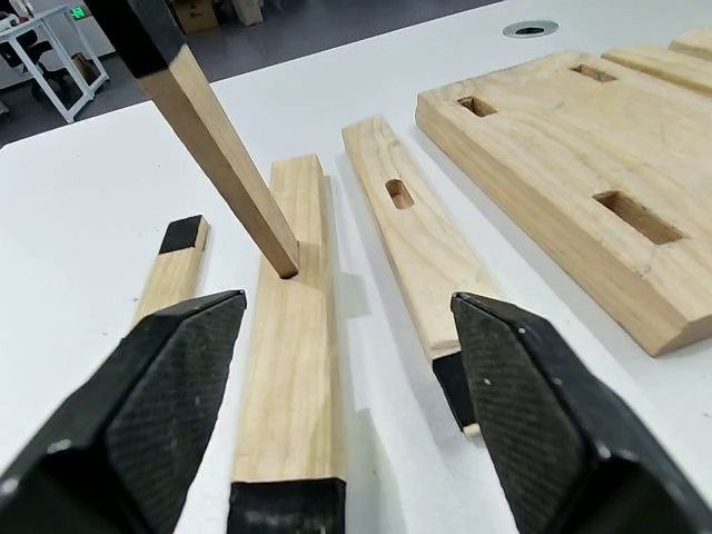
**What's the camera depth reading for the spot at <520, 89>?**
9 inches

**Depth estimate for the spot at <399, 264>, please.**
6 inches

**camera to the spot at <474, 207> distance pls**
8 inches

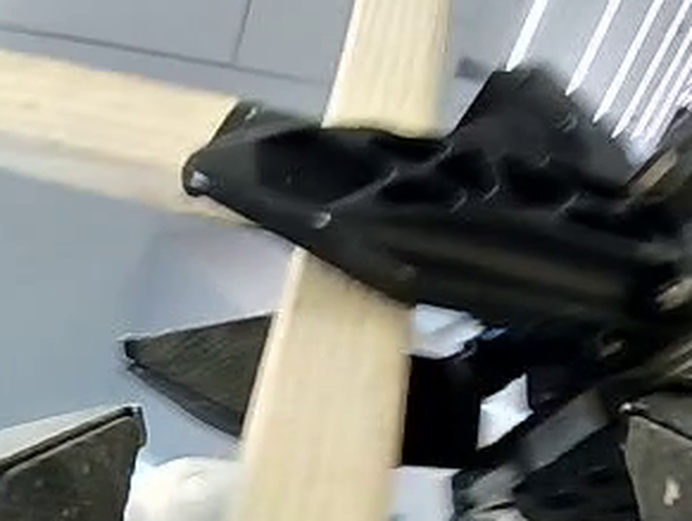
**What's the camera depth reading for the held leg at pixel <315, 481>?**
3 inches

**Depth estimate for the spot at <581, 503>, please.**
5 inches

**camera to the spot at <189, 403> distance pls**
5 inches

